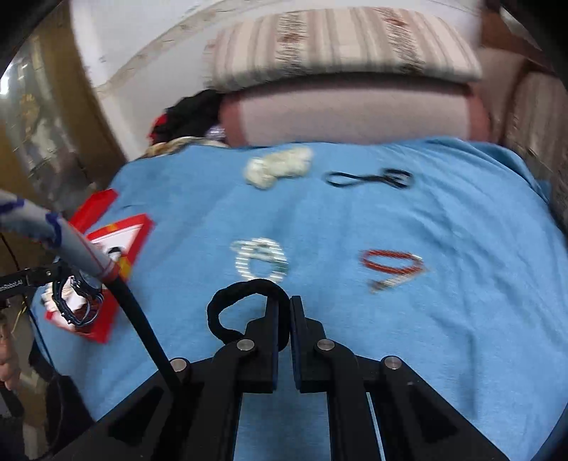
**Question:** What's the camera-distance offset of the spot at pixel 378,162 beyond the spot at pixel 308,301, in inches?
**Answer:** around 5.9 inches

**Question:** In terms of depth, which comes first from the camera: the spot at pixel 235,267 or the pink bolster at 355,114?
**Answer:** the spot at pixel 235,267

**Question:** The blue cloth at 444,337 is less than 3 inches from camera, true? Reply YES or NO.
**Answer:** NO

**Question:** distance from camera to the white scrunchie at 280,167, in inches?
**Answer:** around 14.8 inches

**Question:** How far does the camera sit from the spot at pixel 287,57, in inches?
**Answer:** around 14.5 inches

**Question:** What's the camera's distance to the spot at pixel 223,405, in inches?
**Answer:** around 1.8 inches

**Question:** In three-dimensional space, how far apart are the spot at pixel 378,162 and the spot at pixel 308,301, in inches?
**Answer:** around 12.3 inches

